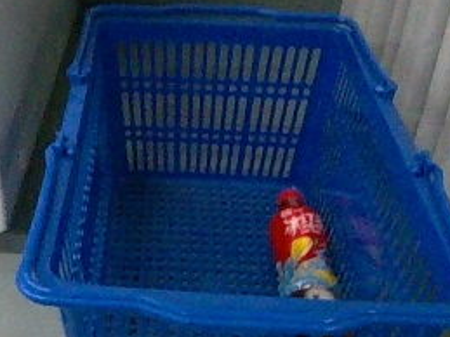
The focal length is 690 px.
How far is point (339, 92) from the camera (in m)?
0.753
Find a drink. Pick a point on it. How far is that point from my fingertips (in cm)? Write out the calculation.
Where the fingertips would meet: at (180, 240), depth ≈ 10.0 cm
Drink: at (301, 245), depth ≈ 71.6 cm
Forward = object depth - fingertip depth = 71.6 - 10.0 = 61.6 cm
Right of the fingertips ≈ 17.4 cm
Down from the fingertips ≈ 14.4 cm
Distance = sqrt(forward^2 + right^2 + down^2) = sqrt(61.6^2 + 17.4^2 + 14.4^2) = 65.6 cm
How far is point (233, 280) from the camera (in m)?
0.769
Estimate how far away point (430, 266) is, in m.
0.515
